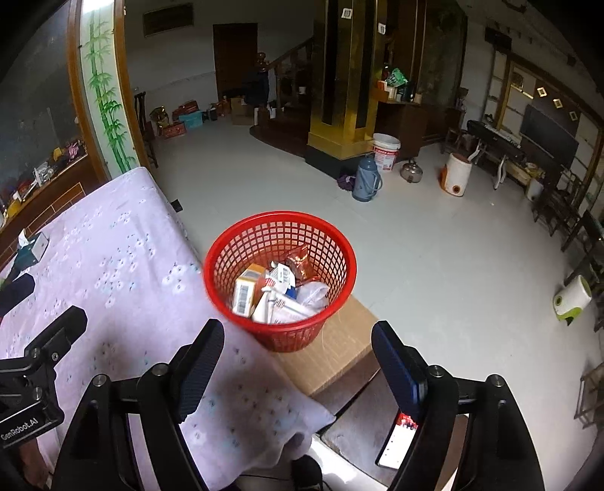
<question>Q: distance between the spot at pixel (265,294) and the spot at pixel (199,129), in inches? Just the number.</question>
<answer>161.4</answer>
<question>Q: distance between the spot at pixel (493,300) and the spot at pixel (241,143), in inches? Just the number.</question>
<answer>121.7</answer>
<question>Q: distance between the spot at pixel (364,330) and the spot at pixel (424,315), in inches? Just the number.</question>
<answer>35.2</answer>
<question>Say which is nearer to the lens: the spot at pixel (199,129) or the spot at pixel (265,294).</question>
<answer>spot at pixel (265,294)</answer>
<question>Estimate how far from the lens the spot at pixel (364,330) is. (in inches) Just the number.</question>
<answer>16.9</answer>
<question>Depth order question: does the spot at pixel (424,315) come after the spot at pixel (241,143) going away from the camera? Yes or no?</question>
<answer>no</answer>
